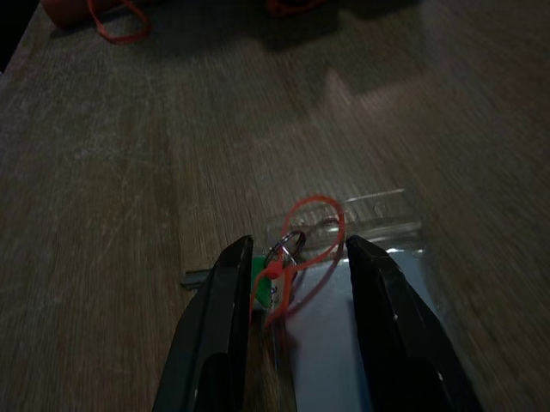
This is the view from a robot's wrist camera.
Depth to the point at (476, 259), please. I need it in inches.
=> 5 inches
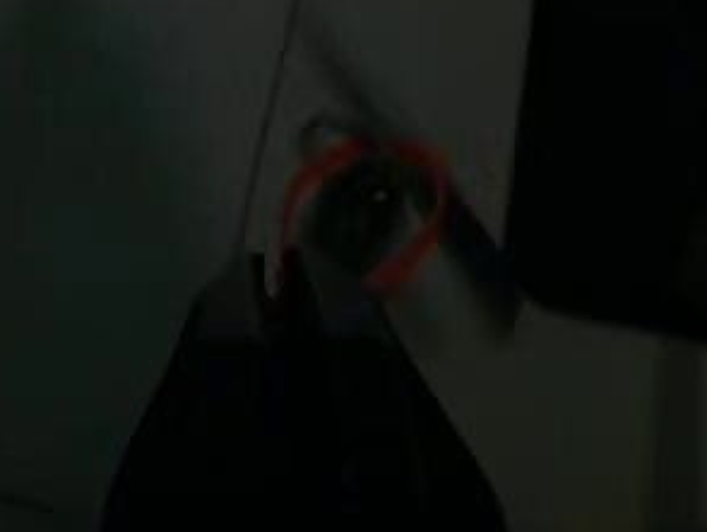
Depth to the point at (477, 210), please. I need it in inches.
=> 31 inches
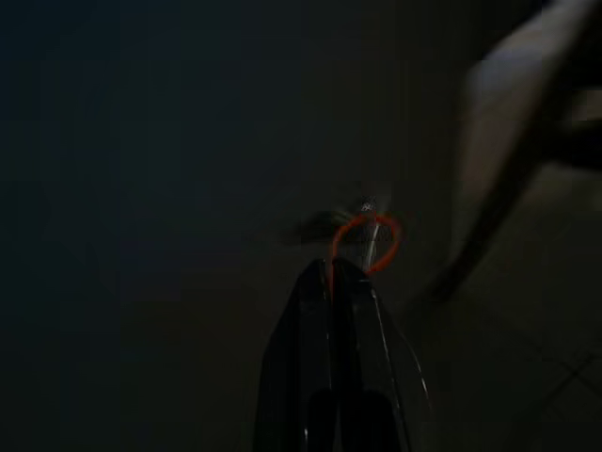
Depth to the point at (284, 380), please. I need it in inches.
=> 3 inches
